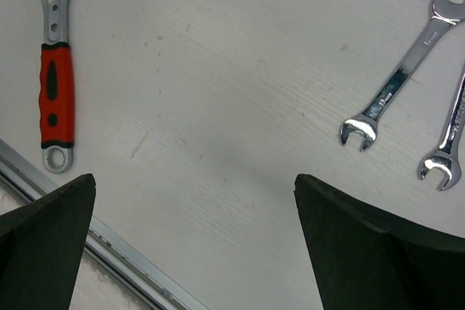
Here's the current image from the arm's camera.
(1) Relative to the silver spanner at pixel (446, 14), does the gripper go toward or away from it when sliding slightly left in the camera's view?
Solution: away from
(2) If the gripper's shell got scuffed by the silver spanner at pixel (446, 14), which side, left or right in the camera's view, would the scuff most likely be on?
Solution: right
